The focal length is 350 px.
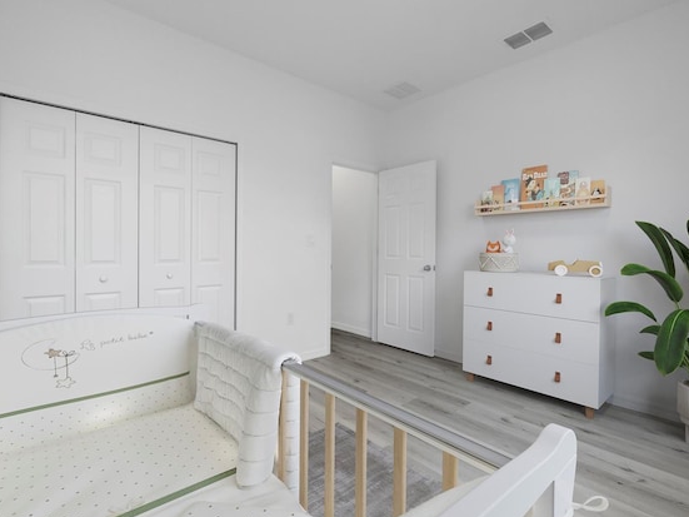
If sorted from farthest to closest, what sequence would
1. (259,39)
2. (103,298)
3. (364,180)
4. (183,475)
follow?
(364,180) → (259,39) → (103,298) → (183,475)

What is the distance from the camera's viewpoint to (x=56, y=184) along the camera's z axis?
85.8 inches

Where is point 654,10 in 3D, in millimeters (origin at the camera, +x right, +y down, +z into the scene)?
(2115, -1692, 2479)

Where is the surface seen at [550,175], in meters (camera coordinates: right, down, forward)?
(1.68, -0.67, 2.95)

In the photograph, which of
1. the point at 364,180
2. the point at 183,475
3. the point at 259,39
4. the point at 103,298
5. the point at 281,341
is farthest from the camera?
the point at 364,180

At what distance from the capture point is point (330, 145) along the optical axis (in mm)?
3696

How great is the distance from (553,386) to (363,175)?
10.2 ft

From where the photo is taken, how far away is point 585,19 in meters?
2.56

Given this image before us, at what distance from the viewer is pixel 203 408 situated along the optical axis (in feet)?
4.63

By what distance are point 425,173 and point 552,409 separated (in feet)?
7.63

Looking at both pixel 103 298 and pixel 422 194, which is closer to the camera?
pixel 103 298

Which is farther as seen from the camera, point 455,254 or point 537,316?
point 455,254

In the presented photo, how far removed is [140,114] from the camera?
2488 millimetres

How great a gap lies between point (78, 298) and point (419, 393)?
2.48 metres

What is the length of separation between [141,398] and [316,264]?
2.30 meters

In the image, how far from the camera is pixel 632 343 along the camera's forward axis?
2583 mm

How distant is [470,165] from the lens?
3.45 metres

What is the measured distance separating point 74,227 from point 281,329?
5.96ft

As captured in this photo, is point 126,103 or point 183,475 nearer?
point 183,475

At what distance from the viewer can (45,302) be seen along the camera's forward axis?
2162 mm

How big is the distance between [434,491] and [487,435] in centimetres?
68

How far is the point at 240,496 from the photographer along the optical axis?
103 centimetres

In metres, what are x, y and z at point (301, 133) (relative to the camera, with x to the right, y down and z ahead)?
(-0.42, -1.23, 3.46)
